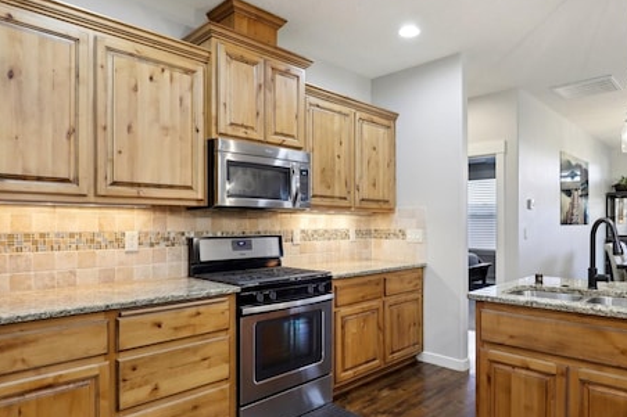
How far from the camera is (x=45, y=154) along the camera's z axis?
215 centimetres

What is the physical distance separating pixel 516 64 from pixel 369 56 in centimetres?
136

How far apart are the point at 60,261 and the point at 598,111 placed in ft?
19.8

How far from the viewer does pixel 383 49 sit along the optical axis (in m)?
3.55

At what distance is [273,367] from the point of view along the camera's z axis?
258cm

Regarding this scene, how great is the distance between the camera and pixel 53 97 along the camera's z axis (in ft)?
7.18

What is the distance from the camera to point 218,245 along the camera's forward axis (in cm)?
299

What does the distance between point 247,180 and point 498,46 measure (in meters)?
2.30

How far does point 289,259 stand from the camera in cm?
354

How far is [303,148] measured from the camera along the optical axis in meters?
3.19

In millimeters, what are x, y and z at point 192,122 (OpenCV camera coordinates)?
(-704, -500, 2647)

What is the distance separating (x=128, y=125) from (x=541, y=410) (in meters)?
2.46

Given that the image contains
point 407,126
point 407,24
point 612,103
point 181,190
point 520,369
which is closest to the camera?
point 520,369

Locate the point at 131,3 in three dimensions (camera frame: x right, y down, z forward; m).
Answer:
(-1.08, -1.22, 2.76)

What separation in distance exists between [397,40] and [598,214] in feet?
19.0

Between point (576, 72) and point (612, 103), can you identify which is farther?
point (612, 103)

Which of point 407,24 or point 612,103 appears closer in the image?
point 407,24

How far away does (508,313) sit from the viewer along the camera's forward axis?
196cm

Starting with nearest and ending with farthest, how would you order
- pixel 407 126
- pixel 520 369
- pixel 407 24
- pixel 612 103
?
pixel 520 369 → pixel 407 24 → pixel 407 126 → pixel 612 103

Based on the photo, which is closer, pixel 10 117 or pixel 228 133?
pixel 10 117

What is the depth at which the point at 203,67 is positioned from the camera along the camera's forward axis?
2.70 metres

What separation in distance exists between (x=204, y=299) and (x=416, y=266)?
198 cm

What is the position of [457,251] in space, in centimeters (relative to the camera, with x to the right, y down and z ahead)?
(121, 36, 354)
